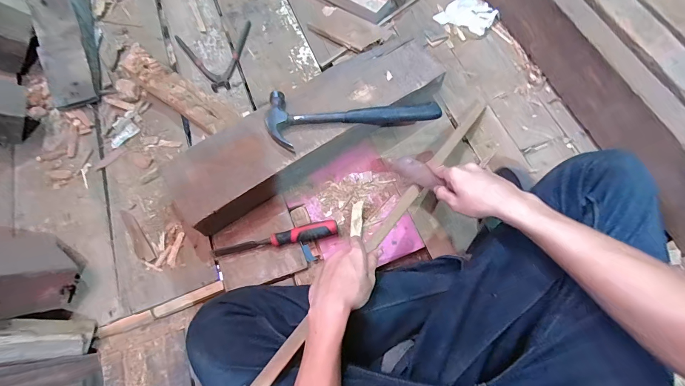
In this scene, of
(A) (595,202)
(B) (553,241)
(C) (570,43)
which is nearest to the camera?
(B) (553,241)

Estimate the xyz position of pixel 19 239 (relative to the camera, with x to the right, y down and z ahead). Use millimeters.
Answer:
(-668, 95, 679)

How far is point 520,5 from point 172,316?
0.99 m

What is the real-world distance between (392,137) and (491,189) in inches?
12.61

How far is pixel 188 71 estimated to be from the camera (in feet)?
2.64

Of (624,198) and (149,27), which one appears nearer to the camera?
(624,198)

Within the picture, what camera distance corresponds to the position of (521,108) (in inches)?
28.91

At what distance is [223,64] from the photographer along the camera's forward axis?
2.663 ft

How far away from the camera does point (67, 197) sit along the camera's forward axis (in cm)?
69.3

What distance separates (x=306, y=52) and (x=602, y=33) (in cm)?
62.4

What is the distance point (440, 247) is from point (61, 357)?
66.9 cm

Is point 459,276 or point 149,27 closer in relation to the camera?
point 459,276

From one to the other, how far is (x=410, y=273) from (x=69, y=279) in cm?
60.8

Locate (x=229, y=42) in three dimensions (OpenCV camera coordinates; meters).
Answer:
(-0.289, -0.385, 0.842)

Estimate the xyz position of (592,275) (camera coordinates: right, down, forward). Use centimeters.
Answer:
(26.1, 8.6, 34.3)

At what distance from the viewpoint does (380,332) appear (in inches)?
18.79

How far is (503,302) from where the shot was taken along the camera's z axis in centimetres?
43.8

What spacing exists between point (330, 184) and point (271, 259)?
190 mm

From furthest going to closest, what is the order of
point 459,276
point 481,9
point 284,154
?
point 481,9 > point 284,154 > point 459,276

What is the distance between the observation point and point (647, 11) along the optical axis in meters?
0.67

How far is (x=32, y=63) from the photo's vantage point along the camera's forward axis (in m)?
0.80

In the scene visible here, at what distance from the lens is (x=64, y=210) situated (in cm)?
68.4

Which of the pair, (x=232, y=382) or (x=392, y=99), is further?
(x=392, y=99)
